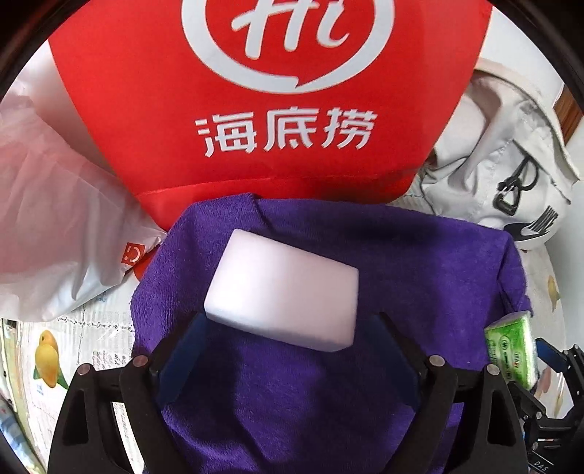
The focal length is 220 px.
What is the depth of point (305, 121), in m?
0.101
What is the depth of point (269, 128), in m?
0.103
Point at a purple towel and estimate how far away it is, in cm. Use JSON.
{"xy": [258, 405], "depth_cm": 12.1}
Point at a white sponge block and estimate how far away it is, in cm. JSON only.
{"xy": [270, 288], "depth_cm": 11.7}
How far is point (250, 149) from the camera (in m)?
0.114
